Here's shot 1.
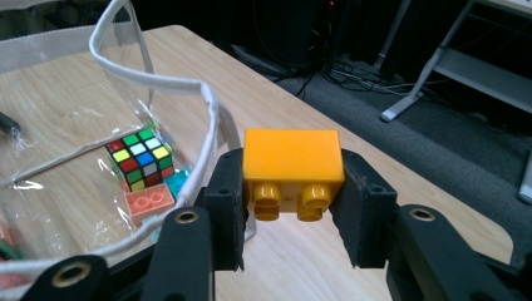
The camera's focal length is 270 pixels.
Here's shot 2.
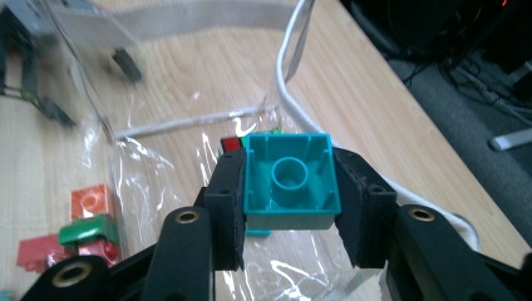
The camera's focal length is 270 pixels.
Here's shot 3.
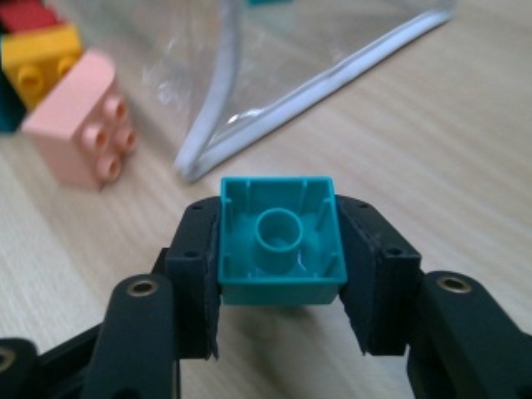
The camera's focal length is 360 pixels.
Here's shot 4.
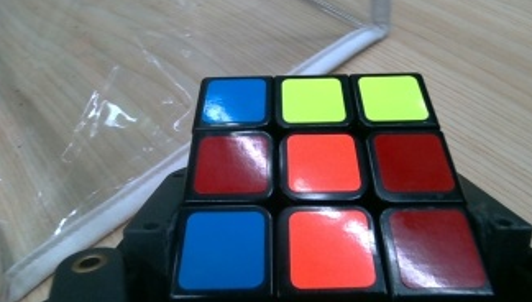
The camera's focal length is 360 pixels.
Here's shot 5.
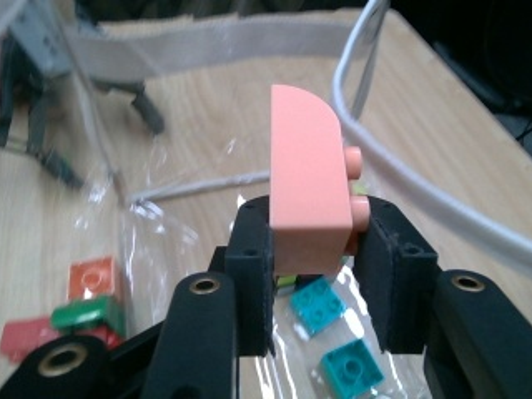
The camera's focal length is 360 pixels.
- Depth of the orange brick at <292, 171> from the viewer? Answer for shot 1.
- 0.081 m
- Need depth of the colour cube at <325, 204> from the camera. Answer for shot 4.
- 0.067 m
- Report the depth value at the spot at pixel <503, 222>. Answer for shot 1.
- 1.242 m
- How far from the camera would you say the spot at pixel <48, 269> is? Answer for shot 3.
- 0.124 m
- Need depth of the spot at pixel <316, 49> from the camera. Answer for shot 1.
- 1.872 m
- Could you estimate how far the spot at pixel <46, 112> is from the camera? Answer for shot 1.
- 0.415 m
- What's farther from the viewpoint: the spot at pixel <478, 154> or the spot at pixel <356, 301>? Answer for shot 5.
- The spot at pixel <478, 154>
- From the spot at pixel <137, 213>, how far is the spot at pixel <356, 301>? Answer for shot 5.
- 0.203 m
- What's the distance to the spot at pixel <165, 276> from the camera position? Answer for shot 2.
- 0.050 m
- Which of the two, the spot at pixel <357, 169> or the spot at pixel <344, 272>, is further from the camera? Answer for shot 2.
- The spot at pixel <344, 272>
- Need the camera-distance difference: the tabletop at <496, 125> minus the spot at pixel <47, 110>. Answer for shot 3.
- 0.053 m
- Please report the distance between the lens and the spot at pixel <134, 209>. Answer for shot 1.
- 0.292 m
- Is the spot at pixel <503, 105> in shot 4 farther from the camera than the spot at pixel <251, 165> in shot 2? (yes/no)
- Yes
